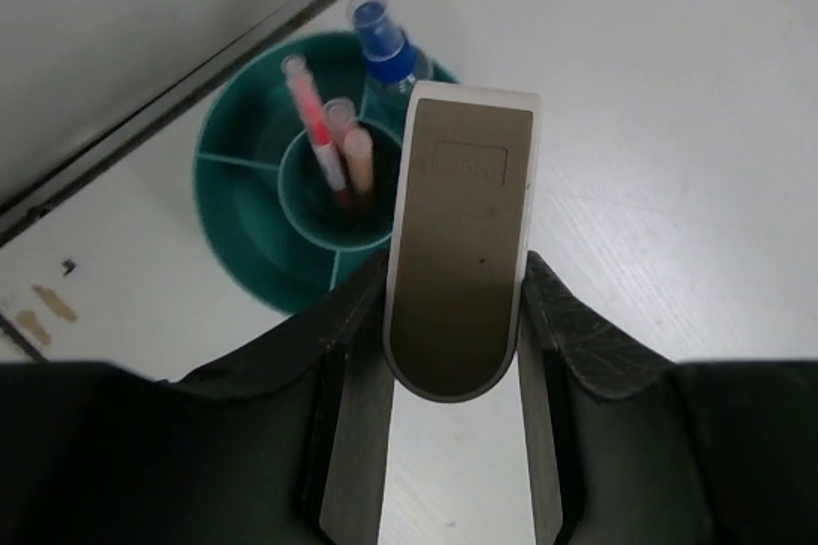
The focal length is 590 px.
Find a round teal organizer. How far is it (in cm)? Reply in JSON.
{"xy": [276, 229], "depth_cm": 32.2}
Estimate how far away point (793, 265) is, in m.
0.445
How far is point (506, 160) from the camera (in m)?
0.115
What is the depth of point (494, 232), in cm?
11.6
